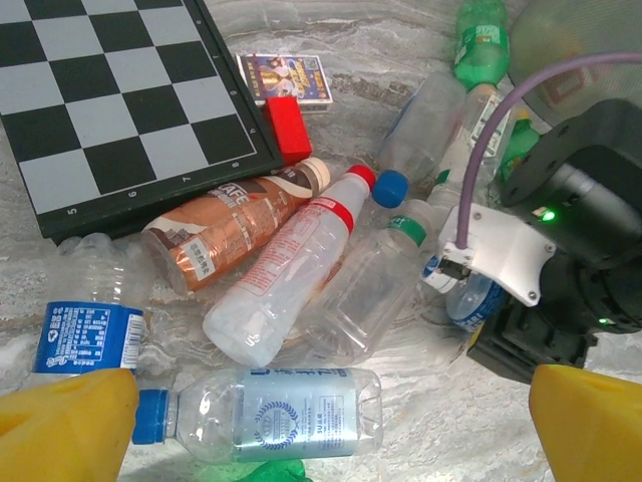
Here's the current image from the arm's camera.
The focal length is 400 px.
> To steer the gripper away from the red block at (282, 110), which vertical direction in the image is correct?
Down.
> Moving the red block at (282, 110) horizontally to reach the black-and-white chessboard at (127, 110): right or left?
Left.
